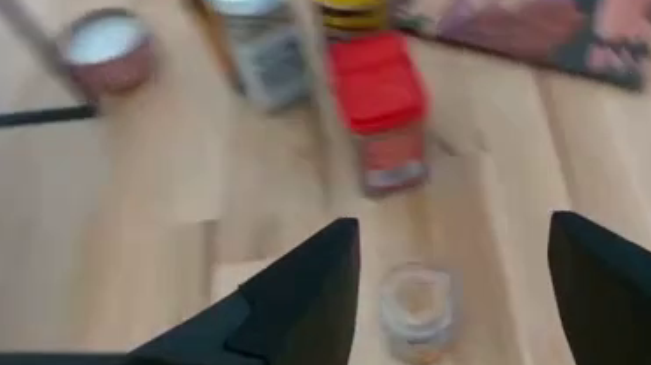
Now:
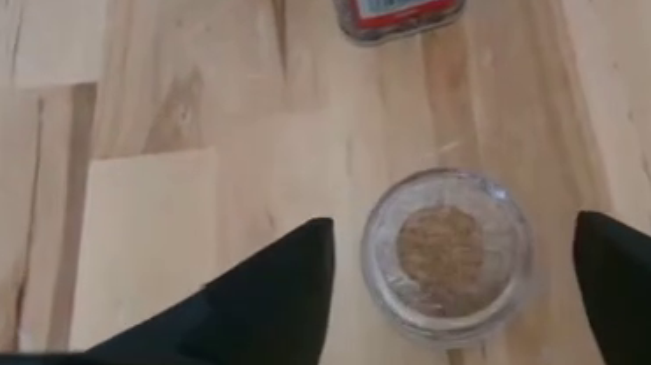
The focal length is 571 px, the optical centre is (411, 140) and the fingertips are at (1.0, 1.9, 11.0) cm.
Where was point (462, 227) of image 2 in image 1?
[427, 287]
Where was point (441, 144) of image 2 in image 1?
[415, 255]
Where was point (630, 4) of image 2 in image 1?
[521, 179]
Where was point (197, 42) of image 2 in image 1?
[276, 199]
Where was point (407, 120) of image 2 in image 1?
[397, 242]
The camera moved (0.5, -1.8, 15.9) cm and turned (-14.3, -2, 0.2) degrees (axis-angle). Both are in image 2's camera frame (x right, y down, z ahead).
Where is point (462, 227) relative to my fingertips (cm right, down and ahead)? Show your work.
Match in image 1: (427, 287)
Lens distortion: small
Without the rotation = (427, 287) rotated by (14.3, 2, -0.2) degrees = (447, 141)
Shift in y = 141 − 227 = -86 px
Pixels from centre = 141 − 140 = 1 px
Depth = (focal length × move down − pixels from centre × move ahead) / shift = (571 × (-1.8) − 1 × 15.9) / (-86) = (-1027.8 − 15.9) / (-86) = -1043.7 / (-86) = 12.1 cm
Right of the camera = (x − centre x) × depth / focal length = (462 − 411) × 12.1 / 571 = 1.1 cm
Down from the camera = (y − centre y) × depth / focal length = (227 − 140) × 12.1 / 571 = 1.8 cm
Offset = (right, down, depth) − fingertips = (1.1, 1.8, 12.1) − (1.0, 1.9, 11.0) = (0.1, -0.1, 1.1) cm
Between the fingers? maybe
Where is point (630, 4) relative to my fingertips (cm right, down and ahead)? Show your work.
Match in image 1: (521, 179)
Lens distortion: small
Without the rotation = (521, 179) rotated by (14.3, 2, -0.2) degrees = (544, 35)
Shift in x = 544 − 630 = -86 px
Pixels from centre = 544 − 411 = 133 px
Depth = (focal length × move right − pixels from centre × move ahead) / shift = (571 × 0.5 − 133 × 15.9) / (-86) = (285.5 − 2114.7) / (-86) = -1829.2 / (-86) = 21.3 cm
Right of the camera = (x − centre x) × depth / focal length = (630 − 411) × 21.3 / 571 = 8.2 cm
Down from the camera = (y − centre y) × depth / focal length = (4 − 140) × 21.3 / 571 = -5.1 cm
Offset = (right, down, depth) − fingertips = (8.2, -5.1, 21.3) − (1.0, 1.9, 11.0) = (7.2, -7.0, 10.3) cm
Between the fingers? no
